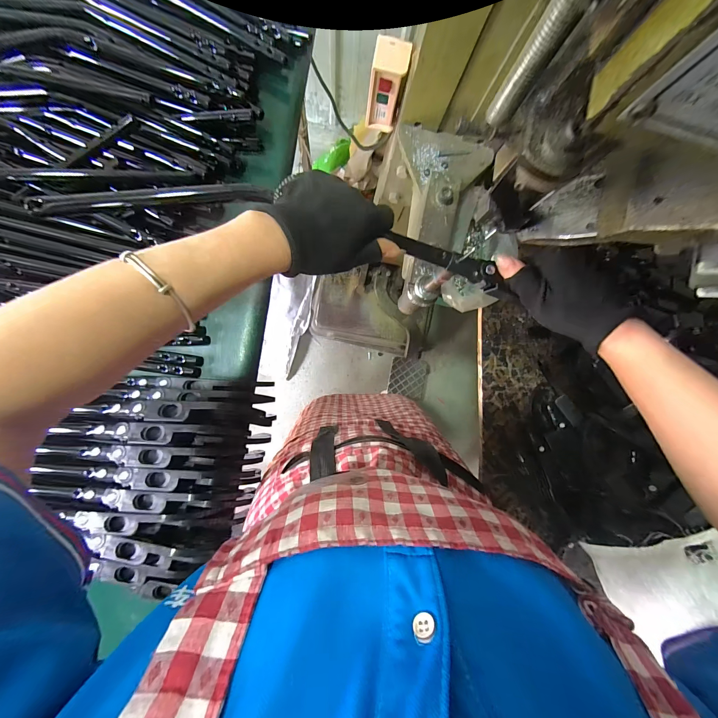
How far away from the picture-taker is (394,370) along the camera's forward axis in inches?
44.83

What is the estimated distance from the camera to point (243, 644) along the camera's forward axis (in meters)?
0.128

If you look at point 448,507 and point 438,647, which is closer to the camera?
point 438,647

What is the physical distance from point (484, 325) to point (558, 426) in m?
0.216

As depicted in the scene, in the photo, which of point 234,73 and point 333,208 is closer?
point 333,208

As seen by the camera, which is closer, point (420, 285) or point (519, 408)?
point (420, 285)

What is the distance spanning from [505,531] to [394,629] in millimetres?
87

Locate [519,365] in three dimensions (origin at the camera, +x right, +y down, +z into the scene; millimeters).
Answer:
(287, 12, 549)

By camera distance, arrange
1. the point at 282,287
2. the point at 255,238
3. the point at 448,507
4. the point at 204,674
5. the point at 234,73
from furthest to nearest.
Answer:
the point at 282,287 → the point at 234,73 → the point at 255,238 → the point at 448,507 → the point at 204,674

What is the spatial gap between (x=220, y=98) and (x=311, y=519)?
1.867ft

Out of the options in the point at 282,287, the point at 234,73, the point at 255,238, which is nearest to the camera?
the point at 255,238

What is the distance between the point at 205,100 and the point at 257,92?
0.100m

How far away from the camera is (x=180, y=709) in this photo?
0.111 m

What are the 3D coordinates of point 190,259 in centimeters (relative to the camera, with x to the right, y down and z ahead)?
(-11.7, -6.9, 21.4)

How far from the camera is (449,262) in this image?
0.307 m

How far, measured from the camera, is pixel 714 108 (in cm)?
8.2

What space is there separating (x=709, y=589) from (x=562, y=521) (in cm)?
18.3

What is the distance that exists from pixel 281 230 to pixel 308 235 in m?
0.022

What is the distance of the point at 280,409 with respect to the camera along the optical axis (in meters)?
1.206

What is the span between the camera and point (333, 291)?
3.801 feet

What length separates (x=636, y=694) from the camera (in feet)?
0.428

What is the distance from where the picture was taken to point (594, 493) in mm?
512

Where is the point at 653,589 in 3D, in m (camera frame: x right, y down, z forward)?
(0.438, 0.342, 0.456)
